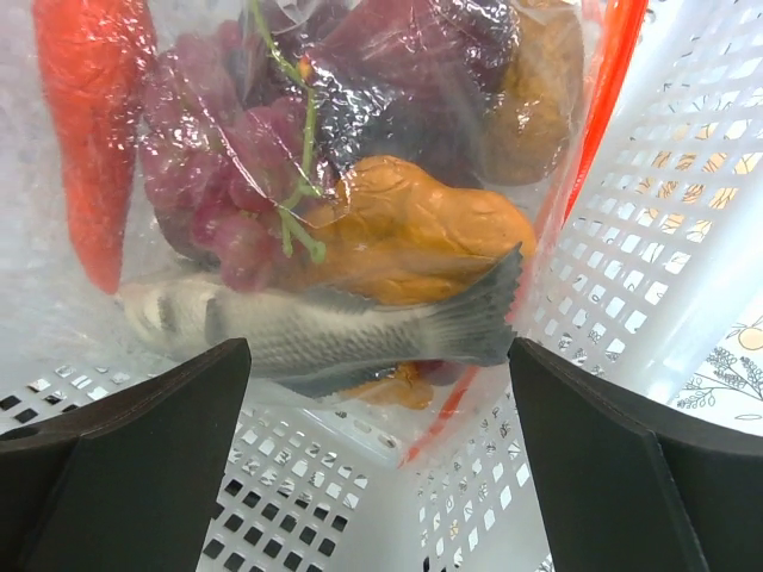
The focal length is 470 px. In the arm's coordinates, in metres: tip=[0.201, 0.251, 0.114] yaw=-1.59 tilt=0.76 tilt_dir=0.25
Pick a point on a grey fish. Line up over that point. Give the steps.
Grey fish: at (322, 342)
Where the gripper would land: (393, 335)
Offset right in the picture: about -0.028 m
Offset up in the picture: about -0.006 m
Picture right, in the arm's axes = (cos(yaw), sin(yaw)) = (cos(-1.59), sin(-1.59)) = (-0.019, -1.000)
Picture up, in the arm's axes = (-sin(yaw), cos(yaw)) = (1.000, -0.019)
Move = offset right * picture right + offset up * picture up = -0.028 * (-0.019, -1.000) + (-0.006) * (1.000, -0.019) = (-0.005, 0.028) m
Goal = tip + move = (0.201, 0.251) + (-0.005, 0.028) = (0.196, 0.279) m
Length of the move = sqrt((-0.005)^2 + 0.028^2) = 0.028 m
Lined up to begin with (within 0.02 m)? 0.028 >= 0.02, so no
